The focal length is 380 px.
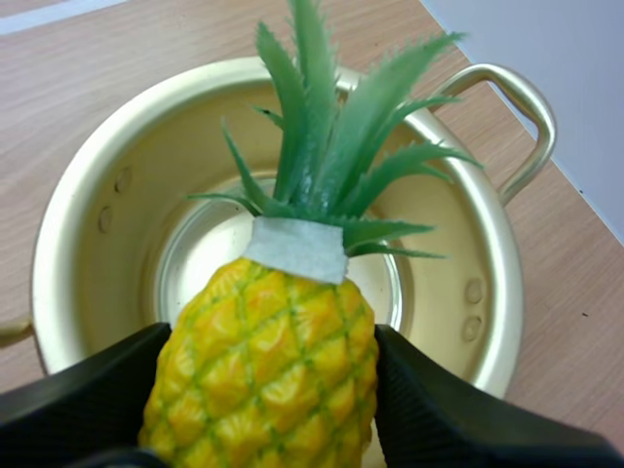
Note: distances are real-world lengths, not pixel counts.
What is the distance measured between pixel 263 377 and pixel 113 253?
9.8 centimetres

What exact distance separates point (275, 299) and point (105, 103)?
192 millimetres

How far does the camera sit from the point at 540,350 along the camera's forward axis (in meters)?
0.206

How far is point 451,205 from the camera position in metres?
0.152

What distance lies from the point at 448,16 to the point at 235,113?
202mm

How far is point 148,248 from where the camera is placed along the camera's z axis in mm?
170

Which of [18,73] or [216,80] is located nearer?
[216,80]

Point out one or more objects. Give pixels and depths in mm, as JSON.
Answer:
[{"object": "pineapple", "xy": [264, 362], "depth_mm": 76}]

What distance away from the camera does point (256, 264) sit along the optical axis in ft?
0.296

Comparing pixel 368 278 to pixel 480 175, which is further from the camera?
pixel 368 278

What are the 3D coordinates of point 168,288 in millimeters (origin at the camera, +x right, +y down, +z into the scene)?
(-69, 24, 179)

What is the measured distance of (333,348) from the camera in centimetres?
8.2

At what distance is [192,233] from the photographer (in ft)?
0.619

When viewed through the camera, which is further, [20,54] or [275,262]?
[20,54]

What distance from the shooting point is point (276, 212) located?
0.307ft

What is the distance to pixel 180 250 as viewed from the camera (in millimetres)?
185

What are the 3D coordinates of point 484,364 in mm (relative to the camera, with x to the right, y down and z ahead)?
(56, 42, 124)

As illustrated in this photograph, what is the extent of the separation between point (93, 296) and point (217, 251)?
71mm
